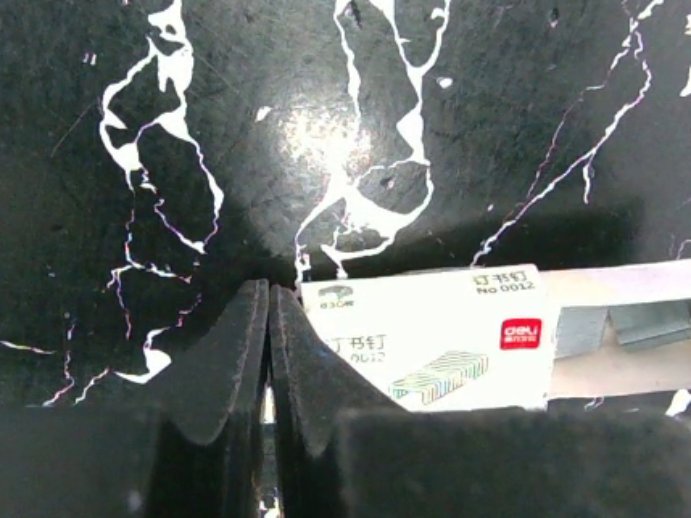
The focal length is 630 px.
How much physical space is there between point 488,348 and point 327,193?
0.160 ft

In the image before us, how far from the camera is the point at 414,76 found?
133 mm

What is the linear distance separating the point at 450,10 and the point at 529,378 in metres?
0.082

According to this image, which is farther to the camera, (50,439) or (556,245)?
(556,245)

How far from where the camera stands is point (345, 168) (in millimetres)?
139

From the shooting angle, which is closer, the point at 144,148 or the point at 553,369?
the point at 144,148

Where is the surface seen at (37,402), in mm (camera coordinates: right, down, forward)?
(-76, 36, 150)

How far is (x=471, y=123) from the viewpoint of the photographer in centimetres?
14.1

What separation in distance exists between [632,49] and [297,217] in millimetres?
82

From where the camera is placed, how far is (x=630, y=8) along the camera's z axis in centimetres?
13.7

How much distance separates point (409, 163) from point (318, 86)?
2.8 centimetres

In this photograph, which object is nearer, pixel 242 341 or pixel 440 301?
pixel 242 341

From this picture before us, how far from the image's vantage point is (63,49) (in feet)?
0.368

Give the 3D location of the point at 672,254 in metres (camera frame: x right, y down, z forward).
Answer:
(0.085, -0.001, 0.175)

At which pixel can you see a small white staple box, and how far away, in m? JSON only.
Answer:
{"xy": [432, 340], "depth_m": 0.140}

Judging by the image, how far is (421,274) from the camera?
0.146 metres

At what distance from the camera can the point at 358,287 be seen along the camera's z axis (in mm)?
142

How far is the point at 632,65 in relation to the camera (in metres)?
0.144
